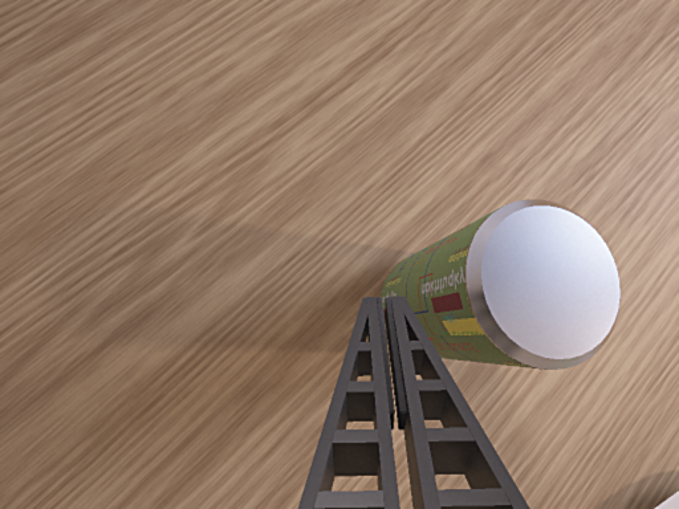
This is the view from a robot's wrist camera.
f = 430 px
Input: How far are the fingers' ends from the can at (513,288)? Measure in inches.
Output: 2.5 in
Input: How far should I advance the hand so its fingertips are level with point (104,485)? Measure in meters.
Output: 0.017 m
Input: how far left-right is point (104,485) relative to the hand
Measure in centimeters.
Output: 13.6 cm left
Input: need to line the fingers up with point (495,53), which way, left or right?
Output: Right
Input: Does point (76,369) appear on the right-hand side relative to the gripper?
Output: No
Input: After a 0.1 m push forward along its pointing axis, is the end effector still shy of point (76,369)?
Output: No
